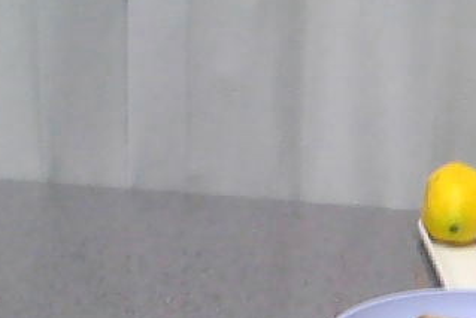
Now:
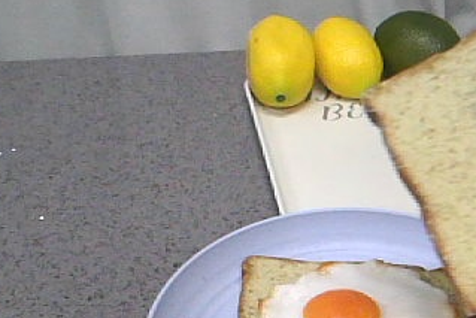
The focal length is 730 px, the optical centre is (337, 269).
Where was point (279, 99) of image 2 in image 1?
[452, 229]
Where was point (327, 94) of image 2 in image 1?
out of view
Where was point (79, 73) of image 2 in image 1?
[268, 206]
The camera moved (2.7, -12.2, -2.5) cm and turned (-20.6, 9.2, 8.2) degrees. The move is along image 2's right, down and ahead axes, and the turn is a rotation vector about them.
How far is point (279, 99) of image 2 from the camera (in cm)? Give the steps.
Same point in image 1: (452, 229)
Lens distortion: small
Corrected for the turn = (452, 229) rotated by (20.6, -9.2, -8.2) degrees = (311, -59)
Shift in y = -59 - 99 = -158 px
Pixels from centre = -59 - 269 = -328 px
Depth = (focal length * move down - pixels from centre * move ahead) / shift = (730 * (-12.2) - (-328) * (-2.5)) / (-158) = (-8906 - 820) / (-158) = -9726 / (-158) = 61.6 cm
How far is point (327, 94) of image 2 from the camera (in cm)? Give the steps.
Same point in image 1: out of view, so can't triangulate
Depth by eye: about 67.0 cm
